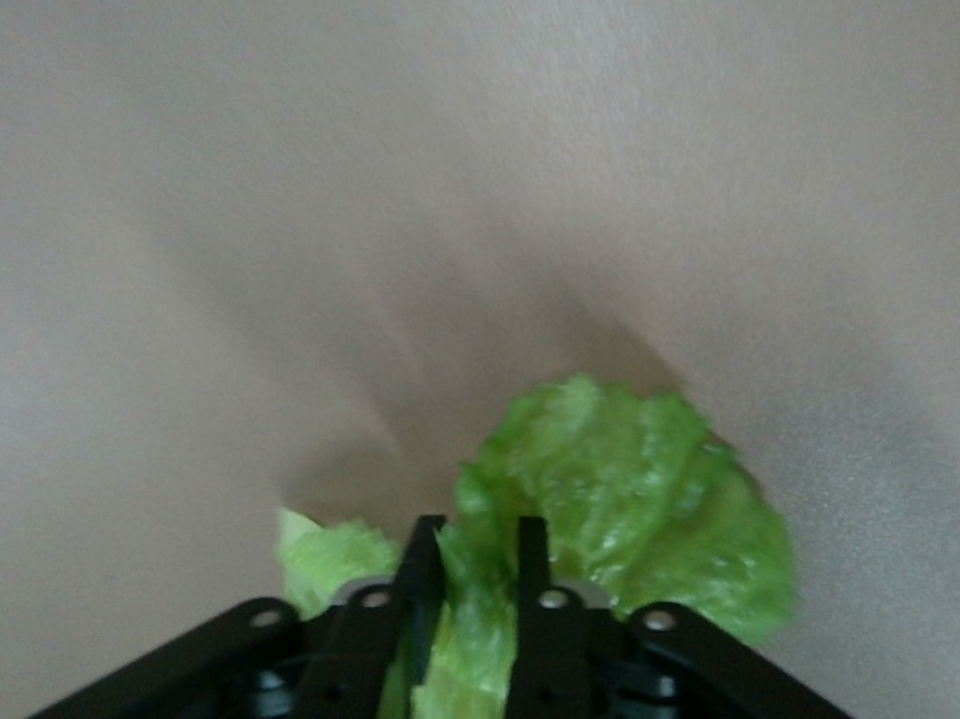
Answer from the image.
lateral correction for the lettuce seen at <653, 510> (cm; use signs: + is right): +4.5
